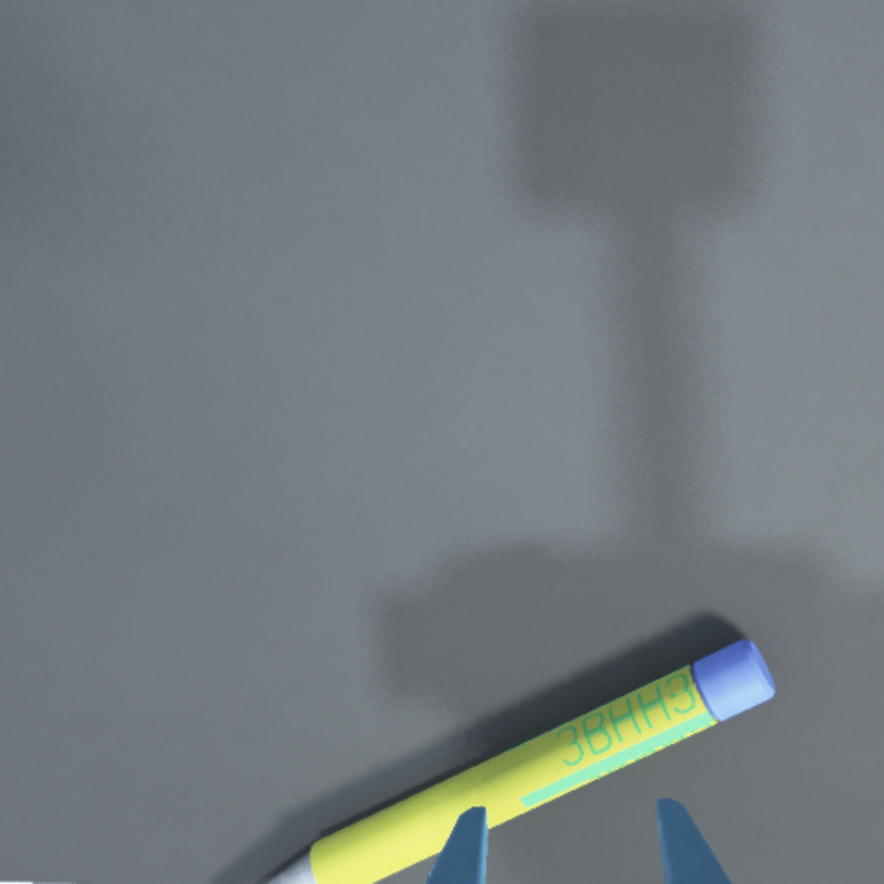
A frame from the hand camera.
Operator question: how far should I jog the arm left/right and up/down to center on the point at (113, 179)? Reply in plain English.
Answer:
That's 8.2 cm to the left and 5.2 cm up.
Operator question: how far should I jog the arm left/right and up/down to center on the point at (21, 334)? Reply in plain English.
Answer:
That's 10.3 cm to the left and 2.2 cm up.
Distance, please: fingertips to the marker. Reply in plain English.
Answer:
Roughly 10.9 cm.
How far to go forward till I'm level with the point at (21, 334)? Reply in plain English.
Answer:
Estimated 12.1 cm.
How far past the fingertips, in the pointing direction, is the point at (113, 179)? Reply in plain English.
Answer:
12.2 cm.
